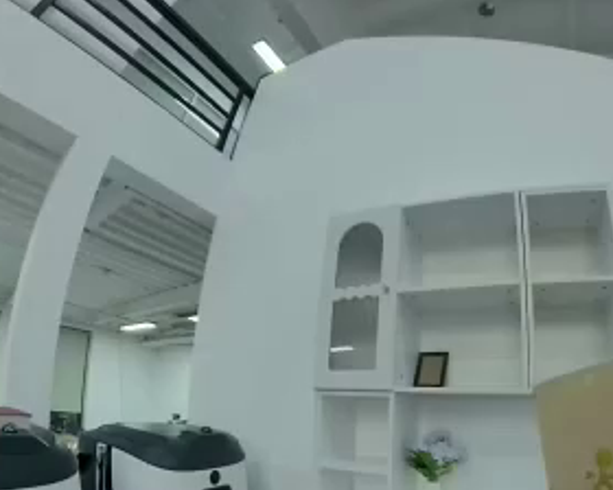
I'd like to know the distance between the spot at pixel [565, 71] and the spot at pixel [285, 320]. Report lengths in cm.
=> 176 centimeters
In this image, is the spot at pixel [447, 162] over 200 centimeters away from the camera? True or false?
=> false
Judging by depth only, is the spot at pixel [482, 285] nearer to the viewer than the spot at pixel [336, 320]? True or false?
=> true
